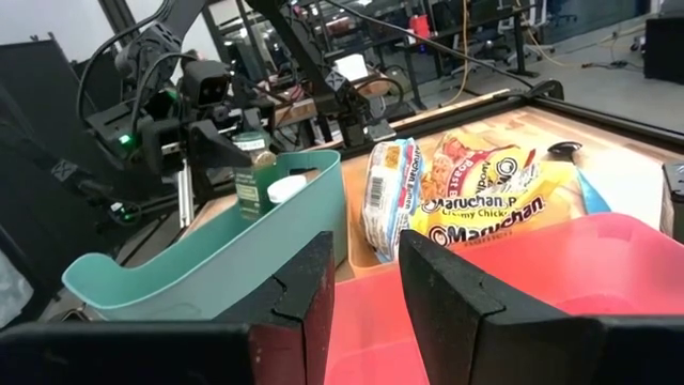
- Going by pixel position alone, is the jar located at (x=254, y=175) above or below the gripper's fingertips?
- In the picture, the jar located at (x=254, y=175) is above the gripper's fingertips.
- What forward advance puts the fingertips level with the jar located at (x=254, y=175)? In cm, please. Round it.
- Only counting the approach direction, the jar located at (x=254, y=175) is forward of the fingertip plane by 31 centimetres.
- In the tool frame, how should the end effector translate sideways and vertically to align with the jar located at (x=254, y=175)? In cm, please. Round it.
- To line the gripper up with the jar located at (x=254, y=175) in its own frame, it should move 12 centimetres to the left and 7 centimetres down.
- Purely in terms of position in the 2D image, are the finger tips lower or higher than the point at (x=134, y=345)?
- The finger tips are higher in the 2D image.
